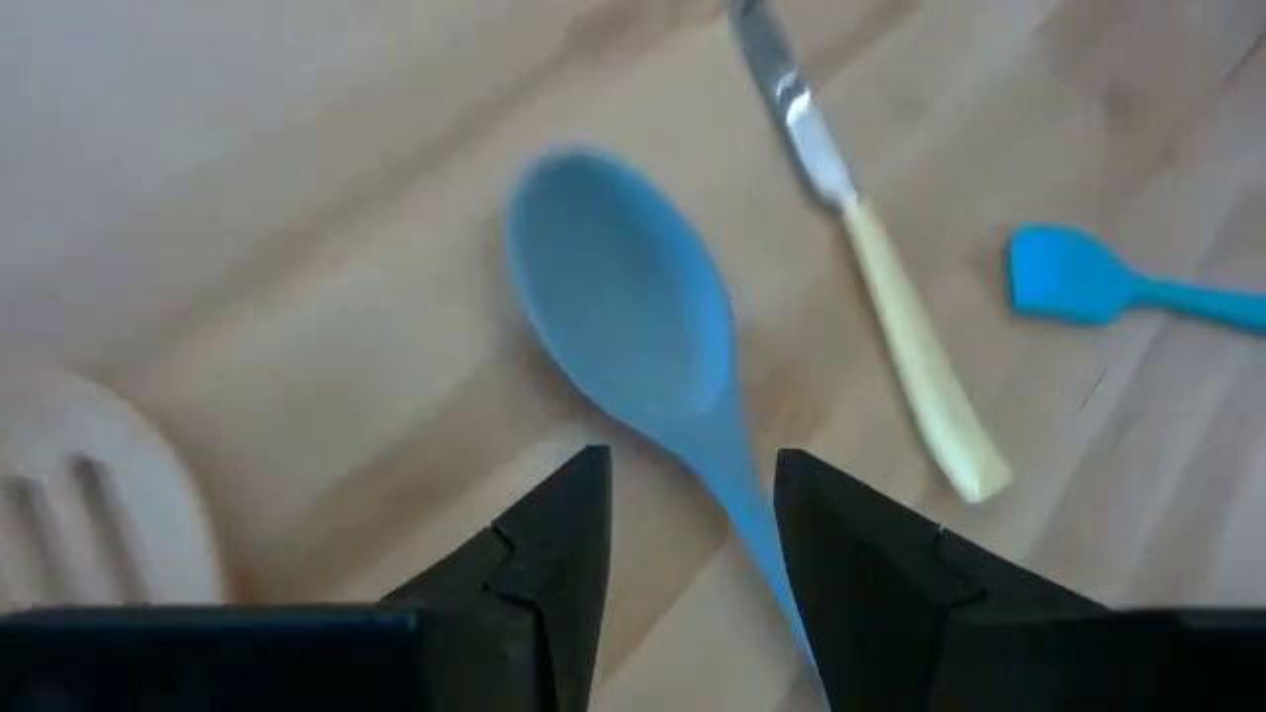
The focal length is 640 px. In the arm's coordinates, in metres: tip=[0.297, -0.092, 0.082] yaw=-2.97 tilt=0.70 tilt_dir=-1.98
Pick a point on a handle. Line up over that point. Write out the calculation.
Handle: at (750, 519)
Where the gripper would land: (560, 486)
Error right in the picture ≈ 0.049 m
Error up in the picture ≈ -0.009 m
Picture right, in the arm's axes = (cos(yaw), sin(yaw)) = (cos(-2.97), sin(-2.97)) = (-0.985, -0.171)
Picture up, in the arm's axes = (-sin(yaw), cos(yaw)) = (0.171, -0.985)
Move = error right × picture right + error up × picture up = 0.049 × (-0.985, -0.171) + (-0.009) × (0.171, -0.985) = (-0.050, 0.000) m
Goal = tip + move = (0.297, -0.092) + (-0.050, 0.000) = (0.247, -0.092) m
Distance to move = √((-0.050)² + 0.000²) = 0.050 m
Lined up already (within 0.02 m)? 0.050 ≥ 0.02, so no
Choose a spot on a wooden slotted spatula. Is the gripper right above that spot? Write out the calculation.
Wooden slotted spatula: at (80, 485)
Where the gripper would land: (560, 486)
Error right in the picture ≈ -0.107 m
Error up in the picture ≈ -0.001 m
Picture right, in the arm's axes = (cos(yaw), sin(yaw)) = (cos(-2.97), sin(-2.97)) = (-0.985, -0.171)
Picture up, in the arm's axes = (-sin(yaw), cos(yaw)) = (0.171, -0.985)
Move = error right × picture right + error up × picture up = -0.107 × (-0.985, -0.171) + (-0.001) × (0.171, -0.985) = (0.105, 0.019) m
Goal = tip + move = (0.297, -0.092) + (0.105, 0.019) = (0.402, -0.073) m
Distance to move = √(0.105² + 0.019²) = 0.107 m
Lined up (within 0.02 m)? 0.107 ≥ 0.02, so no
